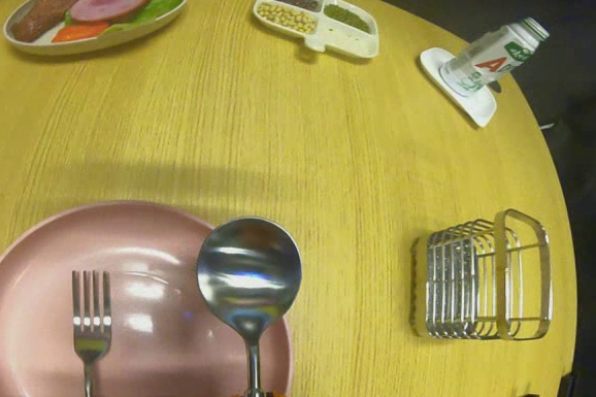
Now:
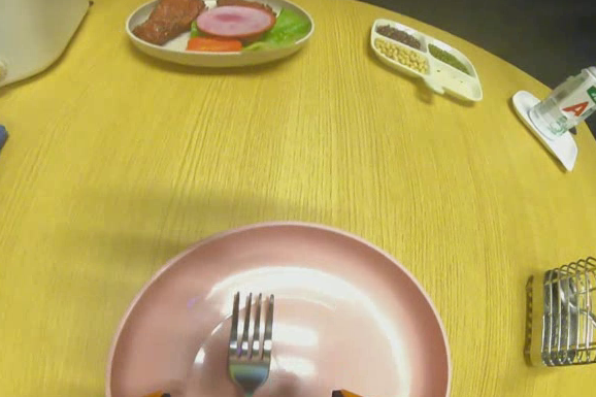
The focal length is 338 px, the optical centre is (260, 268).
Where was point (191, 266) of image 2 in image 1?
[30, 250]
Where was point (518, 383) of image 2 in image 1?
[405, 354]
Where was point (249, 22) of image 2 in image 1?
[119, 3]
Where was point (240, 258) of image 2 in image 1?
[73, 238]
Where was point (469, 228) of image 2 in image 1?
[337, 189]
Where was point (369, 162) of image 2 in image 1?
[221, 129]
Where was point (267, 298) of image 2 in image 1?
[101, 274]
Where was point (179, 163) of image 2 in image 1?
[34, 152]
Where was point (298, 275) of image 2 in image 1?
[129, 250]
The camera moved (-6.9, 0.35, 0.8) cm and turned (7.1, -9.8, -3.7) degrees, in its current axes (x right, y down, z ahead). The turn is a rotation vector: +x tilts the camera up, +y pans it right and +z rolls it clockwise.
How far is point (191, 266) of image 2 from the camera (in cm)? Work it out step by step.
In image 1: (30, 250)
Lens distortion: too large to triangulate
Depth ≈ 18.4 cm
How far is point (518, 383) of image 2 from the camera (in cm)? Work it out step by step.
In image 1: (405, 354)
Lens distortion: too large to triangulate
Depth ≈ 21.9 cm
